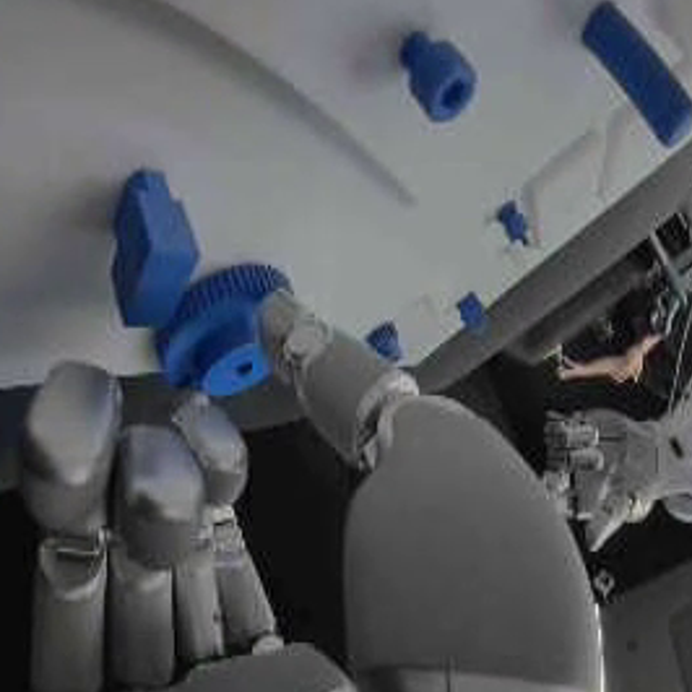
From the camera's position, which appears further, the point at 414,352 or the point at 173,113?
the point at 414,352

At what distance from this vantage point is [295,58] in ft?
0.26

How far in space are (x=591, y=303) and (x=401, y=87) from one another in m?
1.61

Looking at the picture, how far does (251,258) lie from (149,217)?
2.34 inches

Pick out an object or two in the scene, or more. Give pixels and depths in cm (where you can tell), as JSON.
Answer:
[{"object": "wheel", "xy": [219, 329], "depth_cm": 12.2}, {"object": "board", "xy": [271, 29]}, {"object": "blue block", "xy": [152, 240], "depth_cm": 6.5}]

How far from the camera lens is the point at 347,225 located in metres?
0.14

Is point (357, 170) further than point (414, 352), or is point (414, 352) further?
point (414, 352)

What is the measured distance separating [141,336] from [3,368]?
5.3cm

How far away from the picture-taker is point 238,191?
10.0 cm

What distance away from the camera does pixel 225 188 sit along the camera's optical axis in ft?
0.32

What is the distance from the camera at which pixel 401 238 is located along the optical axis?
0.17 meters

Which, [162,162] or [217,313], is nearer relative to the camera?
[162,162]

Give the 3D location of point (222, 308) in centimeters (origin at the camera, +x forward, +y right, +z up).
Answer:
(11.7, -4.2, 1.1)

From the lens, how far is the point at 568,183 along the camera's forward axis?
0.627 ft

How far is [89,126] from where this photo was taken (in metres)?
0.06

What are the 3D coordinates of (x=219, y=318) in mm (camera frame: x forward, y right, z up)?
(119, -44, 9)

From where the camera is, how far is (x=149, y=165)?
0.08 meters

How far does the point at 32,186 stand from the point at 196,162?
0.04 meters
